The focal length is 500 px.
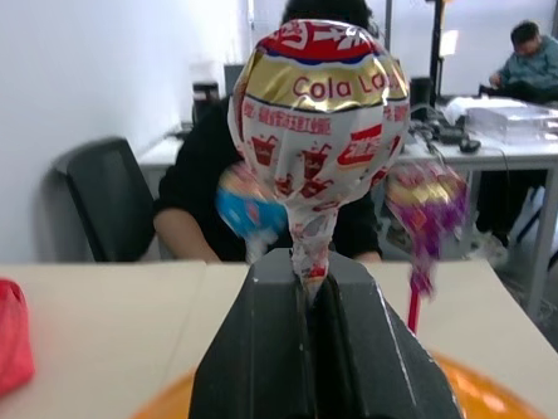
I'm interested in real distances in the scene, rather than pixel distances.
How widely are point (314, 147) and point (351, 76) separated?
0.014 meters

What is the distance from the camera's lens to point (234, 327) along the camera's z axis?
0.071 metres

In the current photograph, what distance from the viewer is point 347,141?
0.080m

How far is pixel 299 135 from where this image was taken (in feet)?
0.260

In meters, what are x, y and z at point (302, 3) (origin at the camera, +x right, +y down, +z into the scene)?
(0.040, -0.358, 0.870)

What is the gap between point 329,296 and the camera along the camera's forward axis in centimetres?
7.9

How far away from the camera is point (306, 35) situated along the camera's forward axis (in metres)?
0.085

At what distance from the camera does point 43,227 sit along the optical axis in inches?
40.06

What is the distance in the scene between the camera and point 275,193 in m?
0.084

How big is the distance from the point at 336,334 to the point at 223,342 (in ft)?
0.053

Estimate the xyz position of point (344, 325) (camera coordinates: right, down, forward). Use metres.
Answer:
(0.009, 0.017, 0.070)

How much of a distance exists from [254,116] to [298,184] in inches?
0.55

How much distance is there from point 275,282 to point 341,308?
0.039ft

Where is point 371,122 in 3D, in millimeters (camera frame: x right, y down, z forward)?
(15, -14, 81)

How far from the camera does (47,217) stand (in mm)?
1038

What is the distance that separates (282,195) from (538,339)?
0.539 meters

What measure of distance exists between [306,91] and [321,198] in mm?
17

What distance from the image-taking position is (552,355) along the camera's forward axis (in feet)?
1.642
